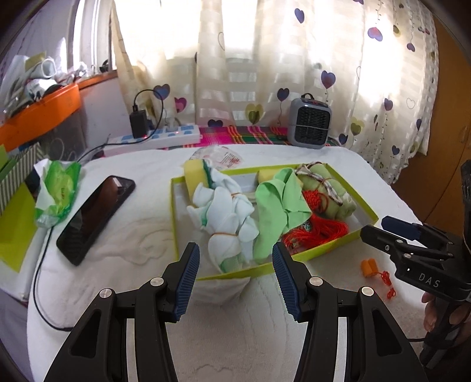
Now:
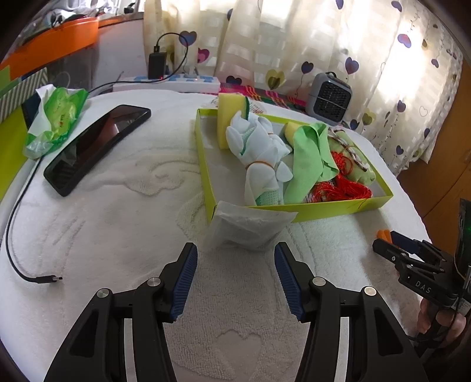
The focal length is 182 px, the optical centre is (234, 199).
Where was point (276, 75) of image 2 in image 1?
[255, 109]
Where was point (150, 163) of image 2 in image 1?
[138, 235]
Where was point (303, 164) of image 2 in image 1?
[265, 221]
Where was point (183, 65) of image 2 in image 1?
[164, 118]
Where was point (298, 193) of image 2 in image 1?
[263, 250]
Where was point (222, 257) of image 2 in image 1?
[198, 311]
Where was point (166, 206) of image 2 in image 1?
[154, 273]
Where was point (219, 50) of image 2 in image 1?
[195, 96]
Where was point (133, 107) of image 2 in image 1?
[120, 178]
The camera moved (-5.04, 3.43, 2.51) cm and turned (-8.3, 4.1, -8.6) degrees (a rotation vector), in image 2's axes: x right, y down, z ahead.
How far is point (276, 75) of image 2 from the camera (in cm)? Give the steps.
Match in image 1: (255, 109)
Lens distortion: too large to triangulate
Depth ≈ 43.0 cm
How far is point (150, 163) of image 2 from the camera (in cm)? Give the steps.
Match in image 1: (138, 235)
Lens distortion: too large to triangulate
Depth ≈ 17.2 cm
